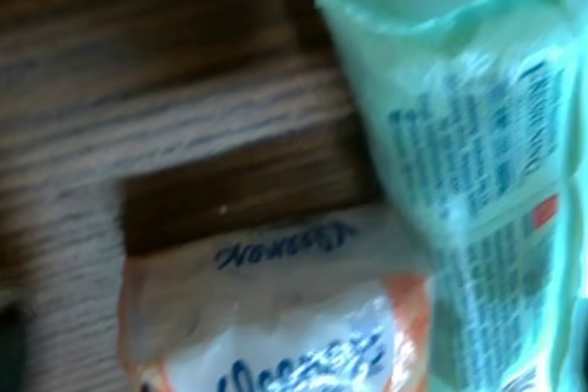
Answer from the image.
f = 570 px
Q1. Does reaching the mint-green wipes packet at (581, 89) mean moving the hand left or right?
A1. right

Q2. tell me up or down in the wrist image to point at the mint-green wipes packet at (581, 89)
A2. up

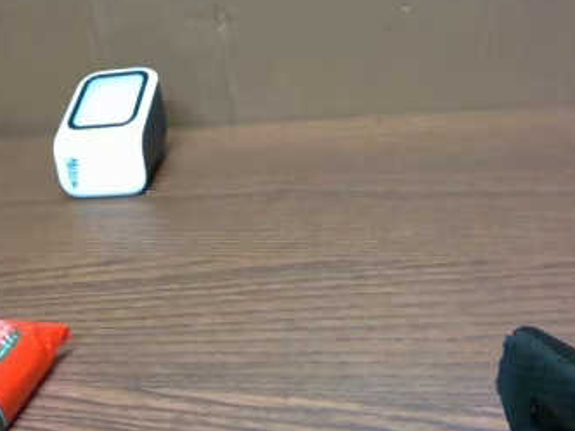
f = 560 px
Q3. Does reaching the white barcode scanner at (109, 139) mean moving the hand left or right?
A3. left

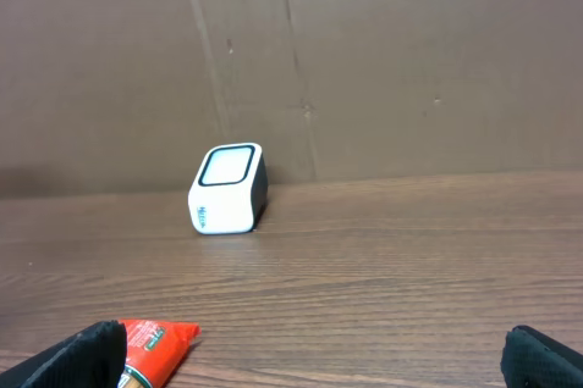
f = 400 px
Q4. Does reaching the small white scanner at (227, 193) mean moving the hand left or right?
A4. left

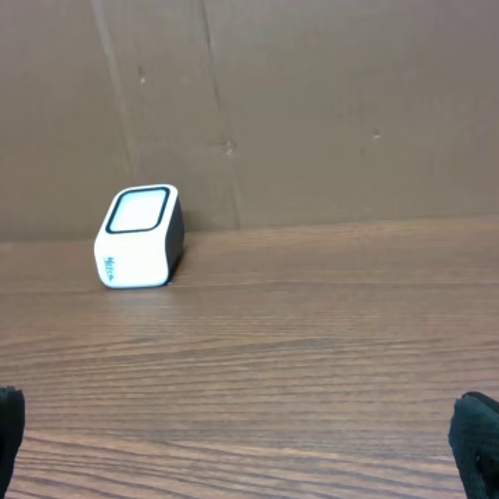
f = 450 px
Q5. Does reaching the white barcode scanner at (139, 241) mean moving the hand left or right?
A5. left

